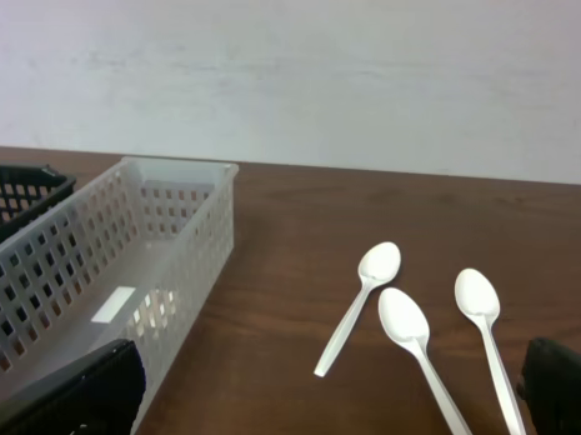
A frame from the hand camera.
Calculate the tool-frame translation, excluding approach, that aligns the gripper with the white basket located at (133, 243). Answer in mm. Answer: Left by 199 millimetres, down by 120 millimetres
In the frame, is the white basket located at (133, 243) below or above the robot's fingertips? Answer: Above
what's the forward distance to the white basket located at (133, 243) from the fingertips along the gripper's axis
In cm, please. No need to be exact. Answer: Approx. 30 centimetres
